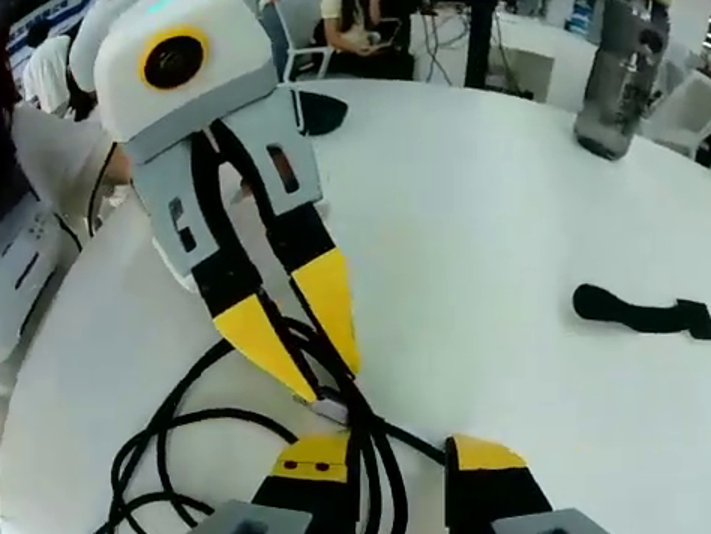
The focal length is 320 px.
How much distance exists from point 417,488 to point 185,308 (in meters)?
0.160

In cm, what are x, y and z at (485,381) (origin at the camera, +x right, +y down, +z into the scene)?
(5.8, 5.2, 12.9)

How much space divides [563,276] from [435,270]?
0.080m

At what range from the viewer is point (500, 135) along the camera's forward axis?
0.915ft

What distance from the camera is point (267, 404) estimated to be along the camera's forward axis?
134 mm

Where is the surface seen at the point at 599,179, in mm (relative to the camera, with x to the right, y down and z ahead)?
(226, -88, 228)

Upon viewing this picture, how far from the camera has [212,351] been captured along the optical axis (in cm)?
15.3

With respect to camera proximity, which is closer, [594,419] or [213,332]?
[594,419]

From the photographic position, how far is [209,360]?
15.0cm

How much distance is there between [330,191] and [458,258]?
0.353 feet

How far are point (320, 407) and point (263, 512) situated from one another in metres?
0.069

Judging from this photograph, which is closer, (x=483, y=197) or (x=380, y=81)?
(x=483, y=197)

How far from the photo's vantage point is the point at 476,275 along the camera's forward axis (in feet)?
0.554

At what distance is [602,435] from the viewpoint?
9.9 centimetres

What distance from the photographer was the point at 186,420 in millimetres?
128

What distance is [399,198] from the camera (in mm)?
218

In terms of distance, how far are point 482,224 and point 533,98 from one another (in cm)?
175.6

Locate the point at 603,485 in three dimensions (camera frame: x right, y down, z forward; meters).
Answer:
(0.106, 0.099, 0.083)

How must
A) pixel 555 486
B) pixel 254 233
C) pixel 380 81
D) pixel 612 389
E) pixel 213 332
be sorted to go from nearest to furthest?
pixel 555 486
pixel 612 389
pixel 213 332
pixel 254 233
pixel 380 81

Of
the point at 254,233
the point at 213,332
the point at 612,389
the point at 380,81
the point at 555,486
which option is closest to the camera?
the point at 555,486

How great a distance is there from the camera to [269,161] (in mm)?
127

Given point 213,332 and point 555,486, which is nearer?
point 555,486

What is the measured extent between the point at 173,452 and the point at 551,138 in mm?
412
